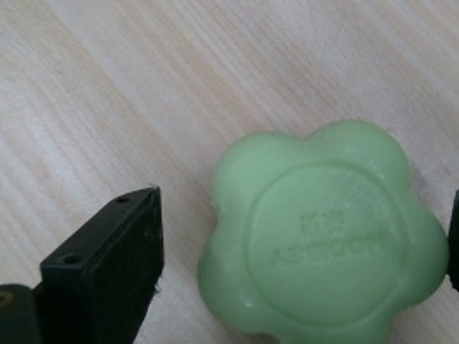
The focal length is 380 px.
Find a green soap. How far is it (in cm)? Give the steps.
Position in the image: (325, 256)
Endpoints: (214, 179), (431, 293)
Apparent span = √((431 - 214)² + (293 - 179)²) = 245 px
True span ≈ 6.2 cm
Distance from the camera = focal length · true span / apparent span = 380 · 6.2 / 245 = 9.6 cm
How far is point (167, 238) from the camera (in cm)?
12.4
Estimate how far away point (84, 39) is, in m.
0.126
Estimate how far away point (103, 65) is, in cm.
12.6
